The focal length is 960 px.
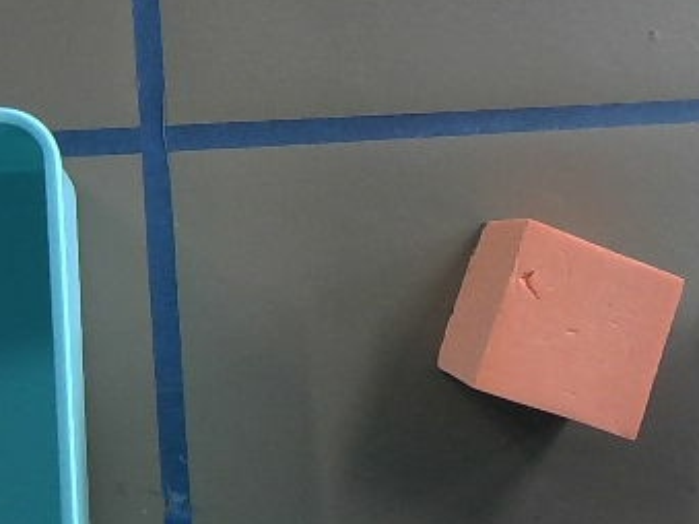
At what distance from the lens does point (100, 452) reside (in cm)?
36.7

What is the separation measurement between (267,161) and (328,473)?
0.401 ft

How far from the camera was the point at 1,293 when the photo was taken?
14.06 inches

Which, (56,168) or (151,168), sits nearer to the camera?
(56,168)

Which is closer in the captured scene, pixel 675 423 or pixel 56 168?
pixel 56 168

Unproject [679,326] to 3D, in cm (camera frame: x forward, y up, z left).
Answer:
(40.0, -2.8, -13.9)

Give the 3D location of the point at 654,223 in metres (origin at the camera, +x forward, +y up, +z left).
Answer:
(0.397, 0.016, -0.129)

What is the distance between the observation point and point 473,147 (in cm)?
38.3

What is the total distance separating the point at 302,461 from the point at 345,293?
0.065m

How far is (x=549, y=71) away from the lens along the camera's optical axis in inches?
15.23

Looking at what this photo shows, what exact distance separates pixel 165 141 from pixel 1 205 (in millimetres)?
62

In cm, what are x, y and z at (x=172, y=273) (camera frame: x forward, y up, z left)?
(36.8, -0.4, 6.6)

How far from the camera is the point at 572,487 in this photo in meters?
0.395

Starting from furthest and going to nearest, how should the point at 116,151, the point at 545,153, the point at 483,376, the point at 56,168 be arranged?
the point at 545,153 → the point at 116,151 → the point at 483,376 → the point at 56,168

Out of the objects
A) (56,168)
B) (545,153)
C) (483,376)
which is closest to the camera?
(56,168)

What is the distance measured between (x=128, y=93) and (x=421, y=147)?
0.114 meters

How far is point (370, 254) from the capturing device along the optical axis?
37.9cm

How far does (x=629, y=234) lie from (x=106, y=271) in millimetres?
210

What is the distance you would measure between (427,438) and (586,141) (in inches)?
5.40

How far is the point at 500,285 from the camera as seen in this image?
336 millimetres

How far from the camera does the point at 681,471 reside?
403mm

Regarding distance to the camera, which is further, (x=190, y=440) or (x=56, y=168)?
(x=190, y=440)

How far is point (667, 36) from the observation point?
39.4cm
